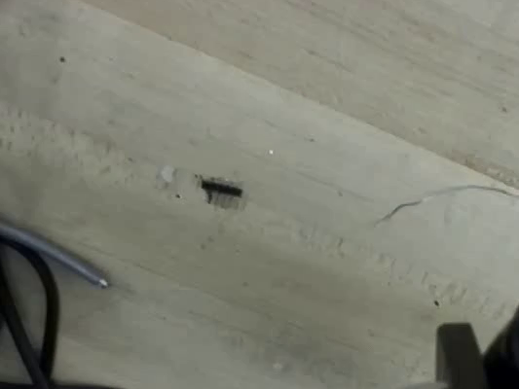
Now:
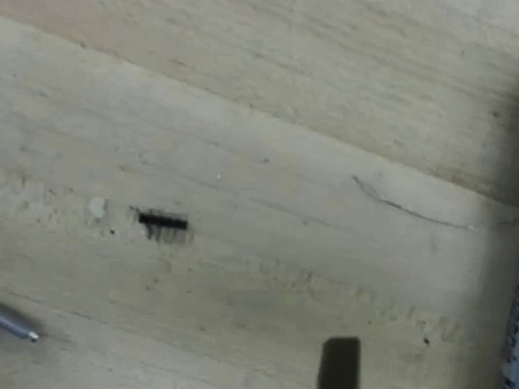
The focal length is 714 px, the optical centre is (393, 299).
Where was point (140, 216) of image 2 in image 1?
[203, 183]
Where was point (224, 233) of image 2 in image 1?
[272, 201]
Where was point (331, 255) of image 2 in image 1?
[360, 224]
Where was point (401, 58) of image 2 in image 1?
[428, 60]
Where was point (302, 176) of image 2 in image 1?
[340, 155]
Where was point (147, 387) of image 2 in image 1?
[194, 335]
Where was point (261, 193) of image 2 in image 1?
[305, 167]
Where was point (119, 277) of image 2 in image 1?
[179, 236]
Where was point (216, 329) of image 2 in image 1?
[258, 285]
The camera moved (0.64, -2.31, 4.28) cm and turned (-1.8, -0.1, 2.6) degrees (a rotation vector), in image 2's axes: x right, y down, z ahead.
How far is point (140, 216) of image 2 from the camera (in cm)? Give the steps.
In image 1: (203, 183)
Lens distortion: small
Corrected for the turn = (203, 183) rotated by (1.8, 0.1, -2.6) degrees = (198, 169)
Parallax in x = 198 - 140 = 58 px
Pixels from centre = 198 - 393 = -195 px
Depth = (focal length × move right - pixels from centre × move ahead) / parallax = (714 × 0.64 - (-195) × 4.28) / 58 = (456.96 - (-834.6)) / 58 = 1291.56 / 58 = 22.3 cm
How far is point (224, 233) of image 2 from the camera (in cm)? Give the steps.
In image 1: (272, 201)
Lens distortion: small
Corrected for the turn = (272, 201) rotated by (1.8, 0.1, -2.6) degrees = (268, 184)
Parallax in y = 184 - 233 = -49 px
Pixels from centre = 184 - 299 = -115 px
Depth = (focal length × move down - pixels from centre × move ahead) / parallax = (714 × (-2.31) - (-115) × 4.28) / (-49) = (-1649.34 - (-492.2)) / (-49) = -1157.14 / (-49) = 23.6 cm
